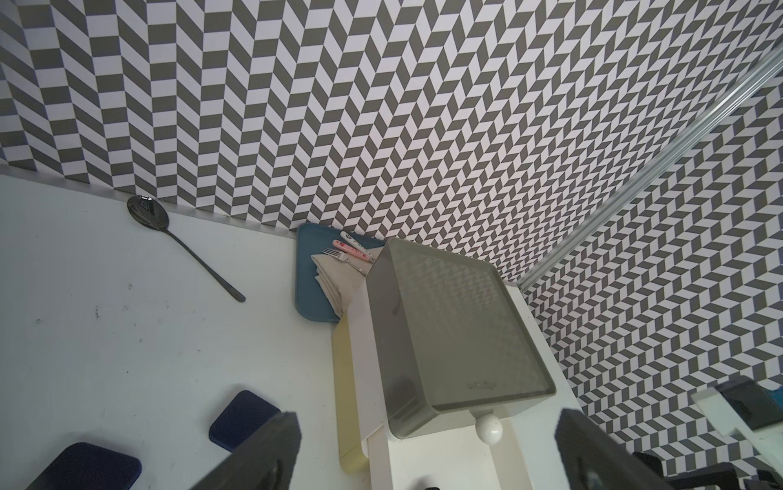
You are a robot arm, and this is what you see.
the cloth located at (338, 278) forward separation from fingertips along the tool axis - 36.5 cm.
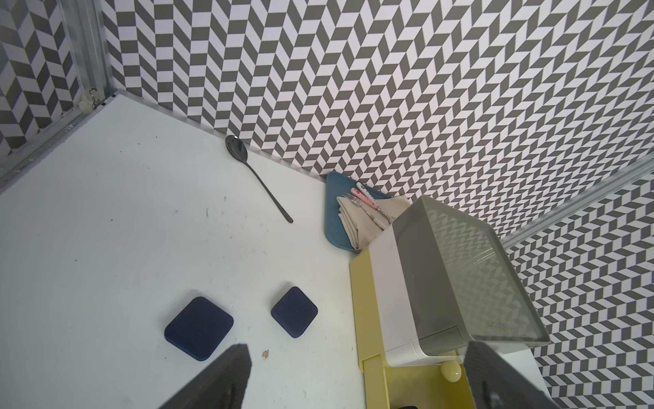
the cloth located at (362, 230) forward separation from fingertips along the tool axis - 39.0 cm.
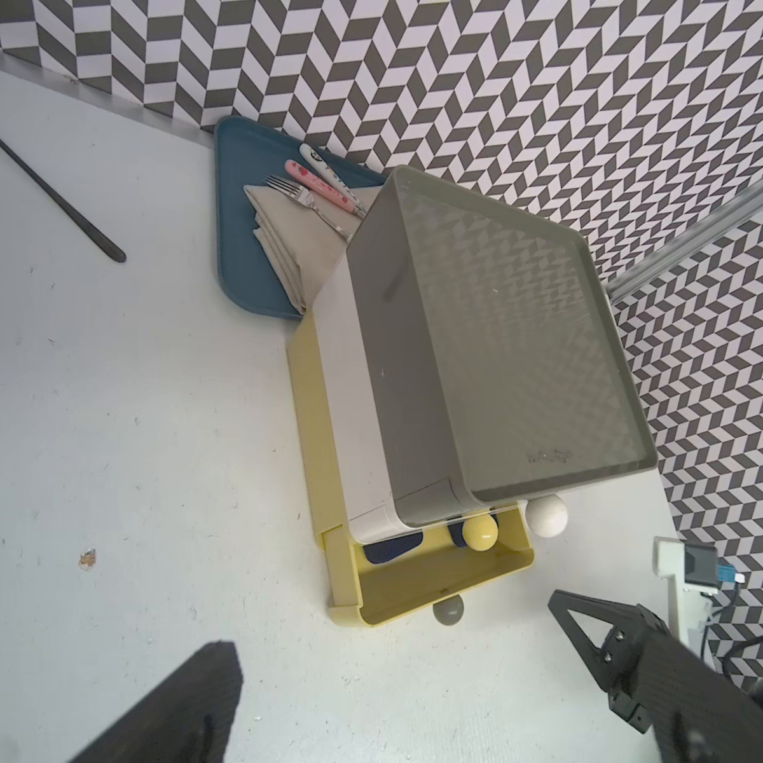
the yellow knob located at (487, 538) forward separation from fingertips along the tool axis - 20.7 cm.
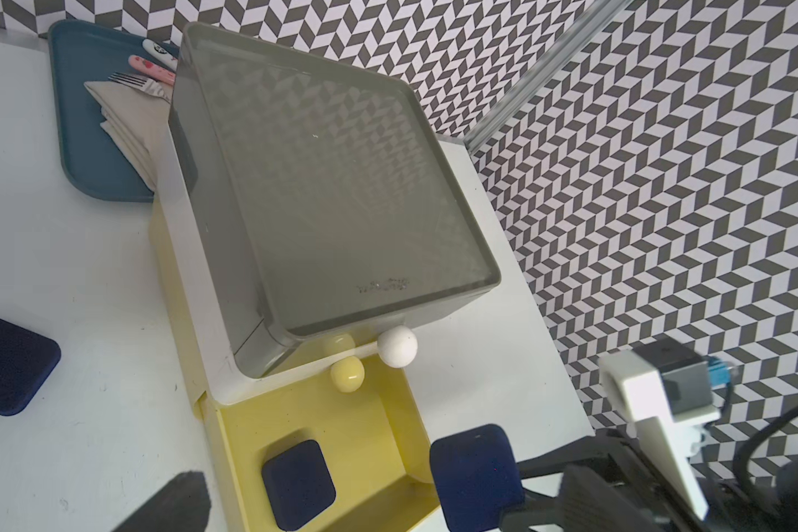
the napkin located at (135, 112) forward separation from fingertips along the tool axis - 35.9 cm.
